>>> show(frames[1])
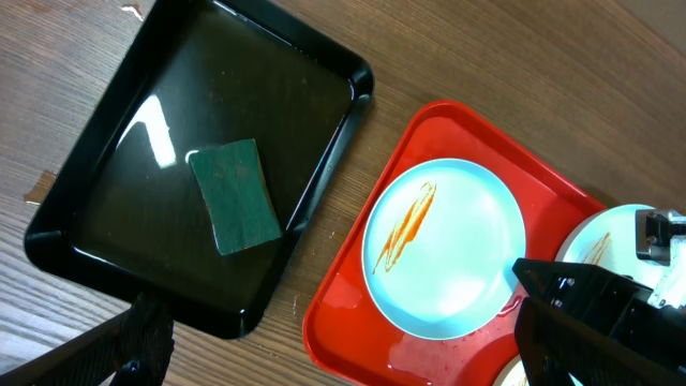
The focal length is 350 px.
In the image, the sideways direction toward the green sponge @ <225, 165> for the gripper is left.
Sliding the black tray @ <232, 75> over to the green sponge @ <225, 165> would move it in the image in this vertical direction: down.
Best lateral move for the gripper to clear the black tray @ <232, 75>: right.
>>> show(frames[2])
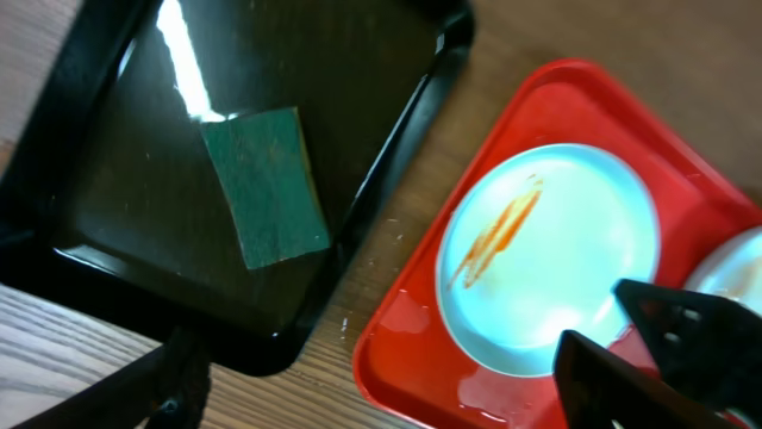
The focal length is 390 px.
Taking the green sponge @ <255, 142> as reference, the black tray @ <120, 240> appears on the left side in the photo.
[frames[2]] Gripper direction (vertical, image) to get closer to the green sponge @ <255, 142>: up.
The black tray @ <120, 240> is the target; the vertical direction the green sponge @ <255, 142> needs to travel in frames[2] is down.
